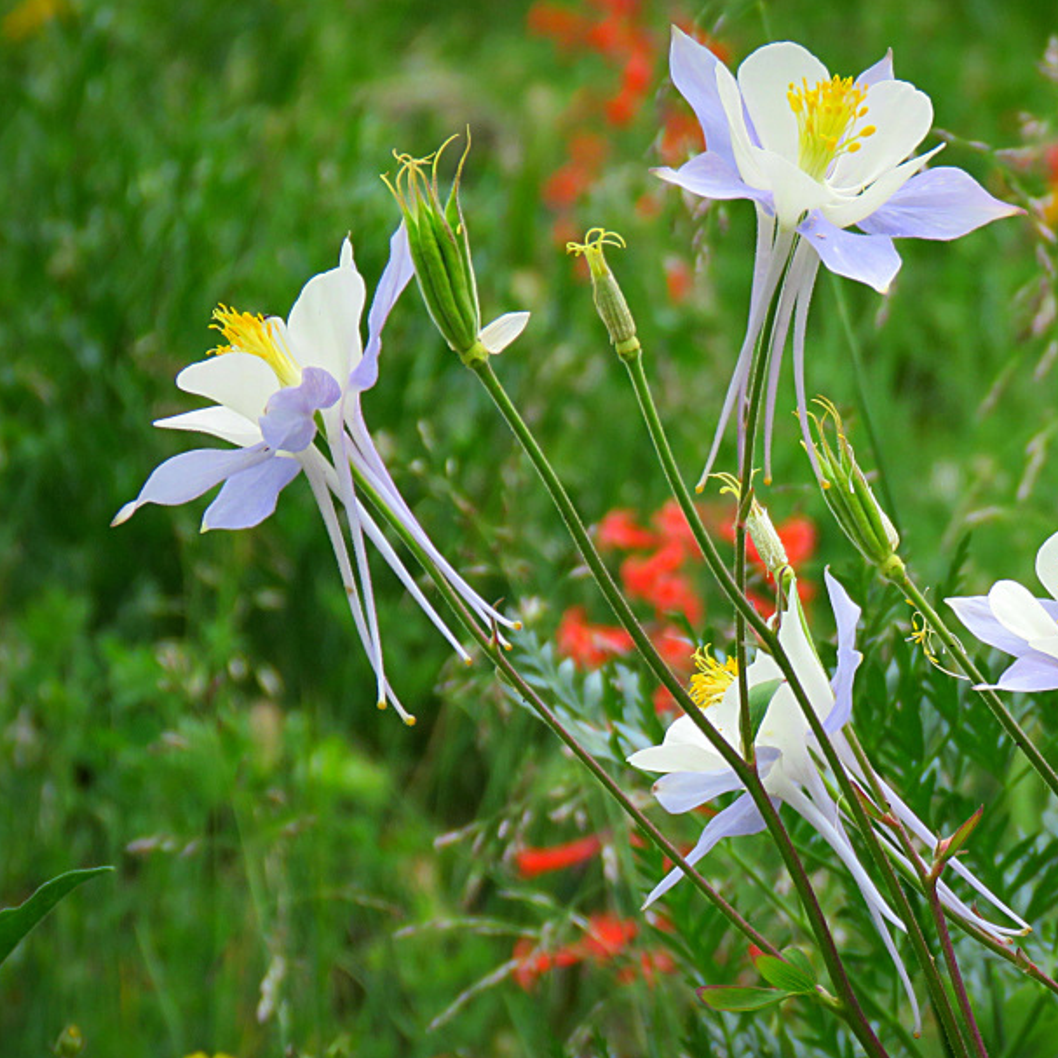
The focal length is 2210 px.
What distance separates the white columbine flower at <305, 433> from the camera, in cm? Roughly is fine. The camera is 40 centimeters from the white columbine flower at <305, 433>.
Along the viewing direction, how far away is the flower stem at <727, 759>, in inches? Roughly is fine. Somewhere near 16 inches.
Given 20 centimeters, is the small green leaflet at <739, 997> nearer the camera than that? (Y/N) N
